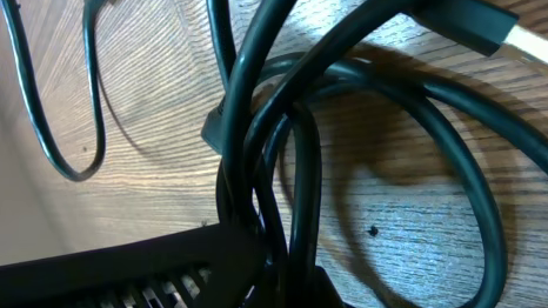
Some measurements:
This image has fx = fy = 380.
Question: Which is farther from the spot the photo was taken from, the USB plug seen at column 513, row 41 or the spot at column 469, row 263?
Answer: Between the USB plug seen at column 513, row 41 and the spot at column 469, row 263, the greater distance from the camera belongs to the spot at column 469, row 263.

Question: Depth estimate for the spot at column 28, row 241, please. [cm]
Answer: The depth of the spot at column 28, row 241 is 65.9 cm.

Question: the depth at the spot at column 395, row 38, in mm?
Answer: Looking through the camera, the spot at column 395, row 38 is about 98 mm away.

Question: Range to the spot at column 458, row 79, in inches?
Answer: In camera coordinates, the spot at column 458, row 79 has a depth of 3.6 in.

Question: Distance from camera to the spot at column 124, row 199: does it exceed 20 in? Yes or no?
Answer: No

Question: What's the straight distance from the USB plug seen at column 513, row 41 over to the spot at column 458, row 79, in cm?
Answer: The distance separating the USB plug seen at column 513, row 41 and the spot at column 458, row 79 is roughly 1.8 cm.

